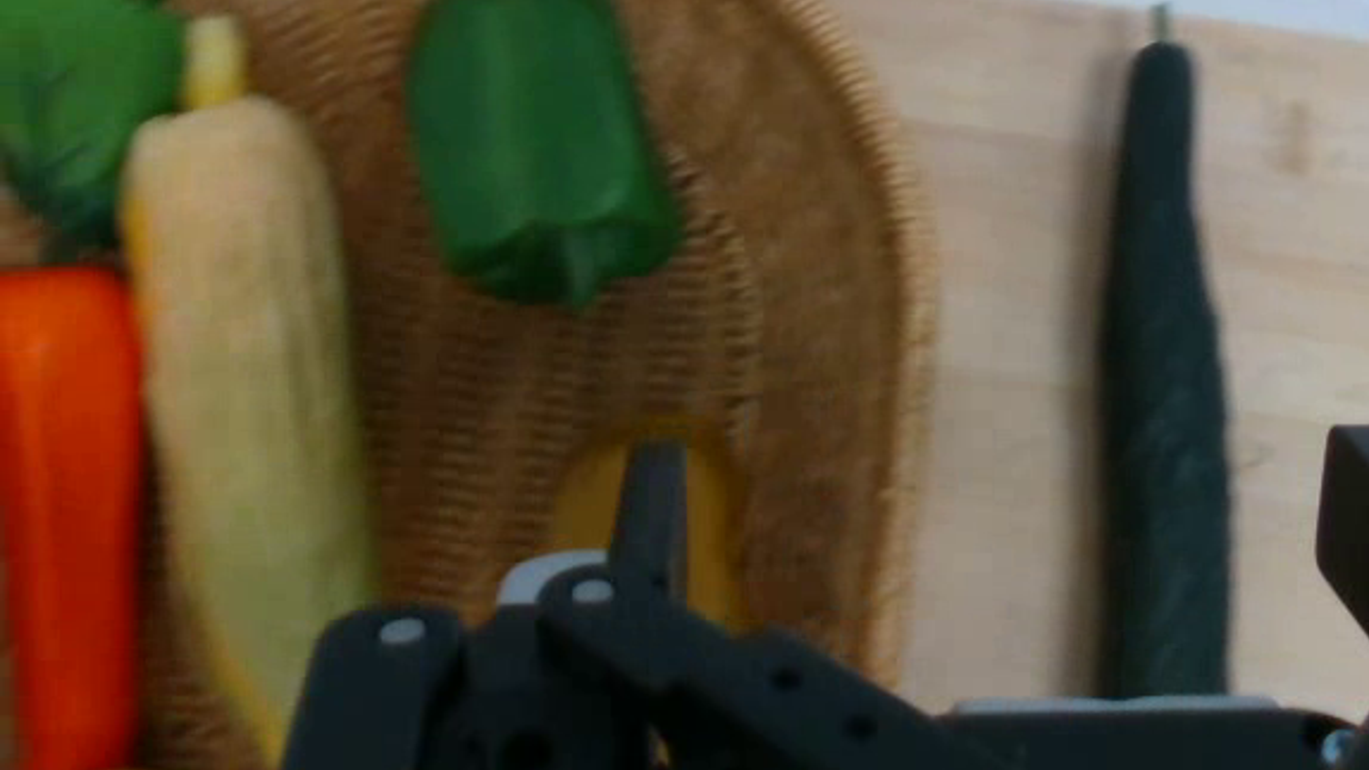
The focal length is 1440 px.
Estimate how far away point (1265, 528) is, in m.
0.405
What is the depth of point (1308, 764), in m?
0.110
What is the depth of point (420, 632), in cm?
12.8
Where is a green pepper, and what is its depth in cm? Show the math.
Pixel: (549, 194)
Edges: (422, 176), (639, 106)
Size in the image = sqrt((639 - 422)^2 + (176 - 106)^2) = 228 px
Actual size ≈ 5.8 cm
Distance = focal length * actual size / size in the image = 1440 * 5.8 / 228 = 36.6 cm
